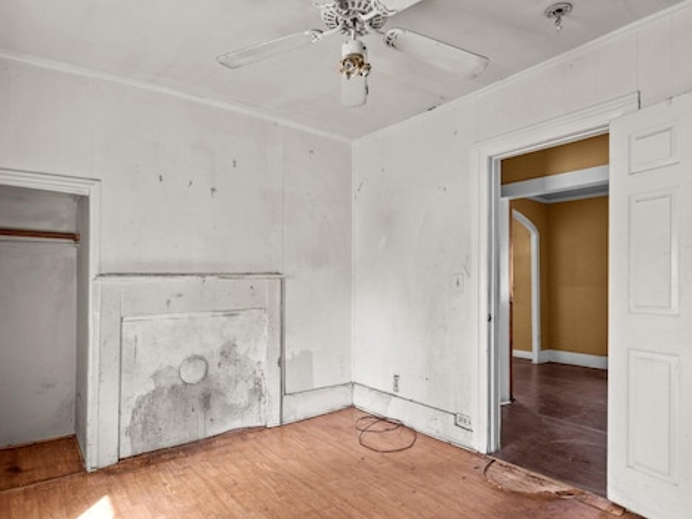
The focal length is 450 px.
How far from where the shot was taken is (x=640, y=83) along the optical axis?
2489mm

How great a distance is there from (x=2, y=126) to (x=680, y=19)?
3.94m

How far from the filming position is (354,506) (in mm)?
2516

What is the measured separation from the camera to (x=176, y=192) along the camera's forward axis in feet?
11.7

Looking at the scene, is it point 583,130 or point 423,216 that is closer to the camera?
point 583,130

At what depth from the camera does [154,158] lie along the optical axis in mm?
3483

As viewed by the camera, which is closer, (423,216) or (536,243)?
(423,216)

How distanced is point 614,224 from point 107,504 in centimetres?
331

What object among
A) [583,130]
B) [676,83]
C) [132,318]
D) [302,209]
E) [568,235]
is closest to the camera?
[676,83]

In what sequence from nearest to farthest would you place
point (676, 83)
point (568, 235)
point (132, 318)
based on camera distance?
1. point (676, 83)
2. point (132, 318)
3. point (568, 235)

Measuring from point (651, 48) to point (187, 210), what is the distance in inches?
127

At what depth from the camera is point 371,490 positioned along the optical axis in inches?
107

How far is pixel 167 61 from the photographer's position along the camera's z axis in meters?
3.08

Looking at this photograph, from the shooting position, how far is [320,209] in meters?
4.36

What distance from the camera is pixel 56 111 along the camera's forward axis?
10.3 ft

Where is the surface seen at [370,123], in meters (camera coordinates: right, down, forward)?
(0.23, -1.22, 4.15)

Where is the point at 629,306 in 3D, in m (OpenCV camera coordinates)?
(1.53, 0.26, 2.36)

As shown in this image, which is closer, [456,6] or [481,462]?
[456,6]

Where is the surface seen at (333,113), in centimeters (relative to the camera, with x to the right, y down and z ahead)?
(-10, -124, 393)

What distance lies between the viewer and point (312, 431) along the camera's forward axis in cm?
381

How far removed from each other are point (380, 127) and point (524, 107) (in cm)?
147

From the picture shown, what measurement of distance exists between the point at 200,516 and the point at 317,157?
3090 mm

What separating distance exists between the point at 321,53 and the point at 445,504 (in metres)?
2.82
